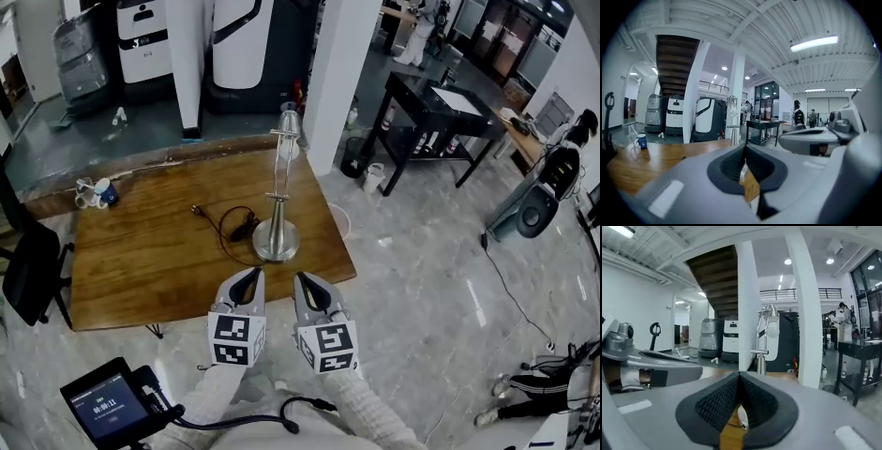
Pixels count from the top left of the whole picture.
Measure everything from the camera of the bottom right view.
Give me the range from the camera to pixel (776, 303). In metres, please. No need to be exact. roughly 5.33 metres
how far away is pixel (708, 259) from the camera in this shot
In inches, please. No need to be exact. roughly 67 inches
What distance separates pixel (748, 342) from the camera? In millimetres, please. roughly 1645 millimetres
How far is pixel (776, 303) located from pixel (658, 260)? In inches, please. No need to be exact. roughly 217 inches
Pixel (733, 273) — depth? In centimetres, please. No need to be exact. roughly 194 centimetres
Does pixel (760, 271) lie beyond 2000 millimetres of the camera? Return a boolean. true
